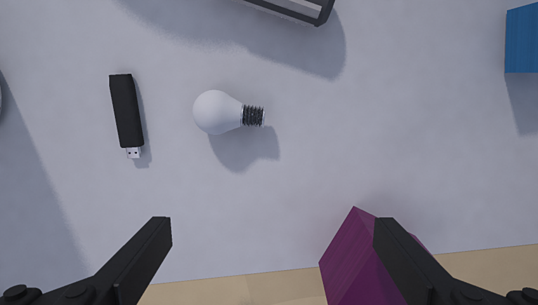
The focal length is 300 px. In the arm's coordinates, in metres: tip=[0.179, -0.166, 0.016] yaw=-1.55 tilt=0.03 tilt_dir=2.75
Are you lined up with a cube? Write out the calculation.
Cube: pixel (357, 265)
Where the gripper would land: (273, 182)
Error right in the picture ≈ 0.041 m
Error up in the picture ≈ -0.029 m
Picture right, in the arm's axes = (cos(yaw), sin(yaw)) = (cos(-1.55), sin(-1.55)) = (0.021, -1.000)
Picture up, in the arm's axes = (-sin(yaw), cos(yaw)) = (1.000, 0.021)
Move = error right × picture right + error up × picture up = 0.041 × (0.021, -1.000) + (-0.029) × (1.000, 0.021) = (-0.028, -0.042) m
New position = tip + move = (0.179, -0.166) + (-0.028, -0.042) = (0.151, -0.208) m
Distance to move = √((-0.028)² + (-0.042)²) = 0.050 m
Lined up (within 0.02 m)? 0.050 ≥ 0.02, so no
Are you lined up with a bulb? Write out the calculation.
Bulb: pixel (224, 113)
Where the gripper would land: (273, 182)
Error right in the picture ≈ -0.024 m
Error up in the picture ≈ 0.044 m
Picture right, in the arm's axes = (cos(yaw), sin(yaw)) = (cos(-1.55), sin(-1.55)) = (0.021, -1.000)
Picture up, in the arm's axes = (-sin(yaw), cos(yaw)) = (1.000, 0.021)
Move = error right × picture right + error up × picture up = -0.024 × (0.021, -1.000) + 0.044 × (1.000, 0.021) = (0.043, 0.025) m
New position = tip + move = (0.179, -0.166) + (0.043, 0.025) = (0.222, -0.141) m
Distance to move = √(0.043² + 0.025²) = 0.050 m
Lined up (within 0.02 m)? 0.050 ≥ 0.02, so no
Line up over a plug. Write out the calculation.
Plug: pixel (127, 114)
Where the gripper would land: (273, 182)
Error right in the picture ≈ -0.079 m
Error up in the picture ≈ 0.042 m
Picture right, in the arm's axes = (cos(yaw), sin(yaw)) = (cos(-1.55), sin(-1.55)) = (0.021, -1.000)
Picture up, in the arm's axes = (-sin(yaw), cos(yaw)) = (1.000, 0.021)
Move = error right × picture right + error up × picture up = -0.079 × (0.021, -1.000) + 0.042 × (1.000, 0.021) = (0.040, 0.080) m
New position = tip + move = (0.179, -0.166) + (0.040, 0.080) = (0.219, -0.086) m
Distance to move = √(0.040² + 0.080²) = 0.089 m
Lined up already (within 0.02 m)? 0.089 ≥ 0.02, so no
